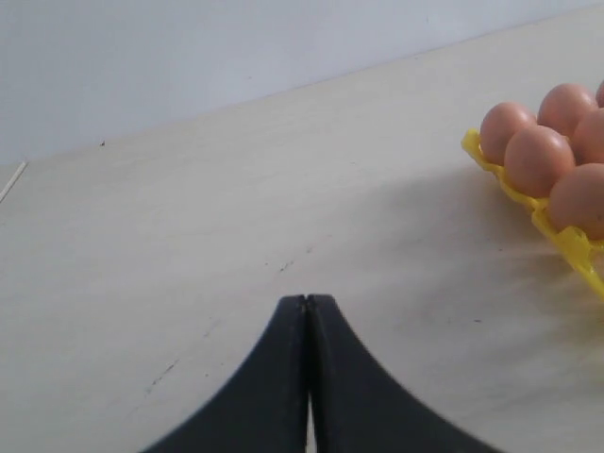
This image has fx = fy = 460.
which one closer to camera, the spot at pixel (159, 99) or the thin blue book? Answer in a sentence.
I can't spot any thin blue book.
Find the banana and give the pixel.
I can't see the banana here.
